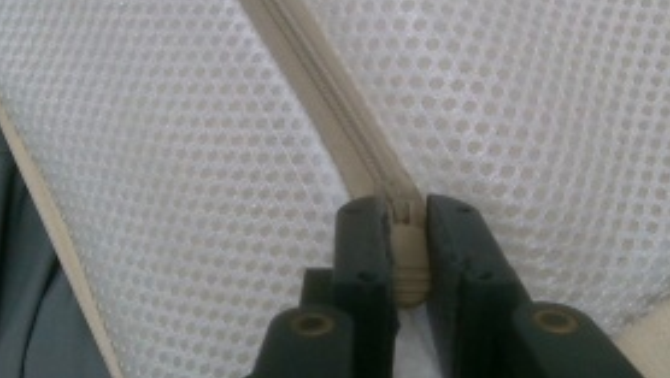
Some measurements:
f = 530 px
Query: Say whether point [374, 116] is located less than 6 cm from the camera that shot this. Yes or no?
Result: No
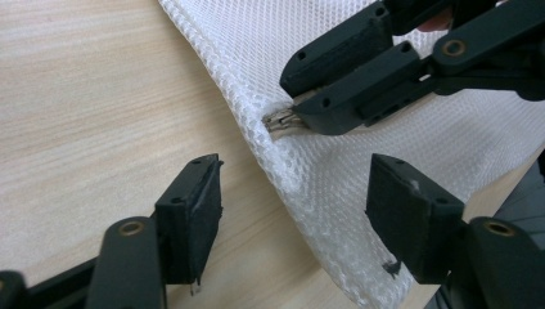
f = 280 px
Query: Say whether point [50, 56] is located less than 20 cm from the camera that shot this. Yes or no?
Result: Yes
